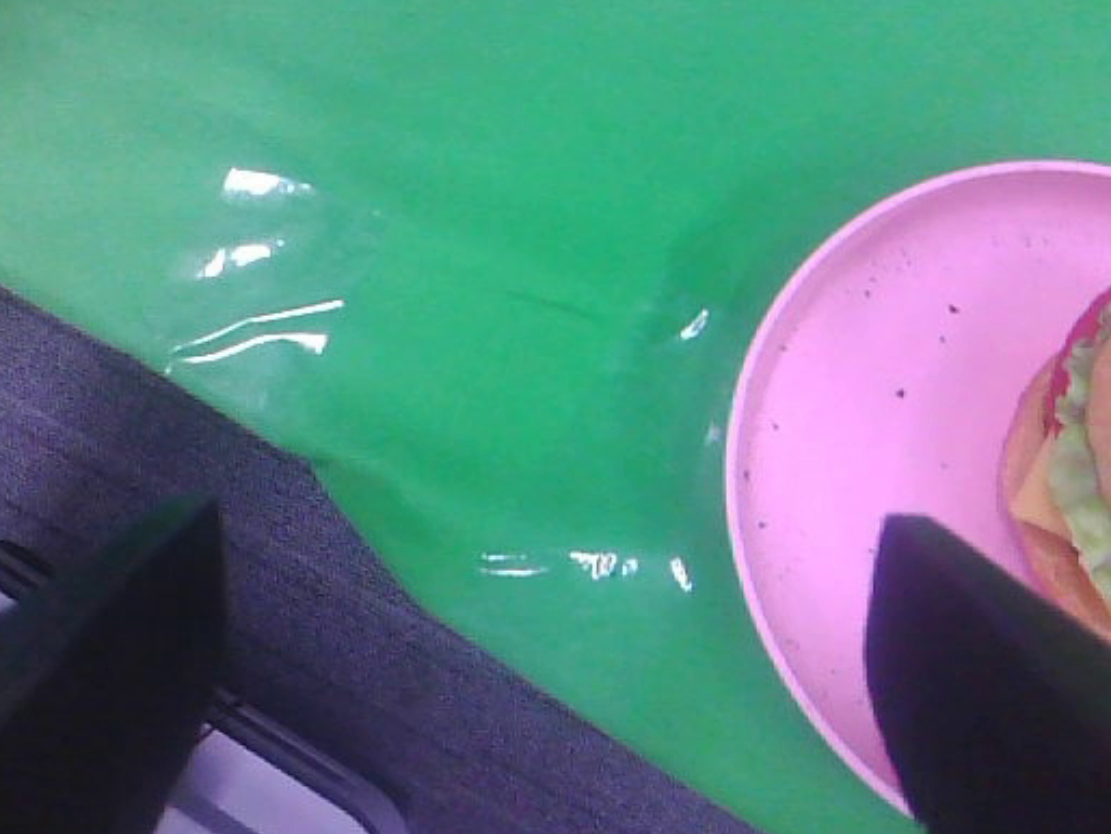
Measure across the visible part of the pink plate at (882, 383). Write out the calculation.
Physical size ≈ 18.1 cm
Edges: (776, 666), (1074, 162)
Apparent size = sqrt((1074 - 776)^2 + (666 - 162)^2) = 586 px
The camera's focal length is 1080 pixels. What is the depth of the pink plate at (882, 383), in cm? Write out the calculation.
Distance = focal length * physical size / apparent size = 1080 * 18.1 / 586 = 33.4 cm
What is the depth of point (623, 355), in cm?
35.6
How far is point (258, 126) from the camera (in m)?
0.378
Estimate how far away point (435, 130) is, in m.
0.378
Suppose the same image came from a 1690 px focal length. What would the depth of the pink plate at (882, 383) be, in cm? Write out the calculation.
Distance = focal length * physical size / apparent size = 1690 * 18.1 / 586 = 52.2 cm
